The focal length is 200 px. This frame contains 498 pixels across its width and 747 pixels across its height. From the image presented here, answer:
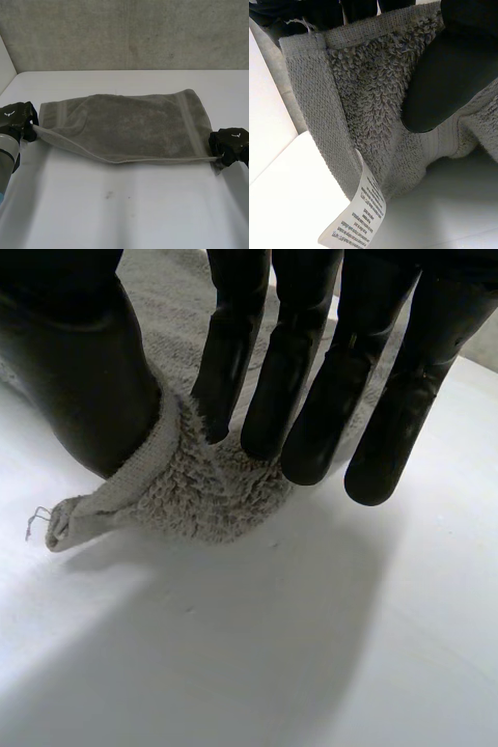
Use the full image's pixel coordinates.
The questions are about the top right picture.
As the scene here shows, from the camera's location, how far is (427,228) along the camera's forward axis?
7.20 inches

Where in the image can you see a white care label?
(355, 218)

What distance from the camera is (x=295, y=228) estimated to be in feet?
0.816

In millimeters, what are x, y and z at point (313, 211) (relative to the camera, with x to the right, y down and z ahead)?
(-77, 113, 269)

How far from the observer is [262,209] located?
1.039 ft

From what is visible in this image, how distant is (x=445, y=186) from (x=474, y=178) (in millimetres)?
34

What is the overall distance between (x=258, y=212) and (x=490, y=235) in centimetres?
30.9

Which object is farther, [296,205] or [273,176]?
[273,176]

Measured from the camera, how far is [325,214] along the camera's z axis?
25.6cm

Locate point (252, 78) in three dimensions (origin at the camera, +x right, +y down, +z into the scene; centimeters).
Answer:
(-30.8, -11.9, 54.3)

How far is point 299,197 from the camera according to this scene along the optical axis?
0.314m

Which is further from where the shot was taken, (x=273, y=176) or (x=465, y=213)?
(x=273, y=176)

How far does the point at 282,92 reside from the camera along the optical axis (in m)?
0.671

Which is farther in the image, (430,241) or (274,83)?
(274,83)

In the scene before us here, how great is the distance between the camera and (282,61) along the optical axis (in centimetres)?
64.4

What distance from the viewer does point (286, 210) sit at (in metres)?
0.292

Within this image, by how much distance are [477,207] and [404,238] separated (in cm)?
7.6
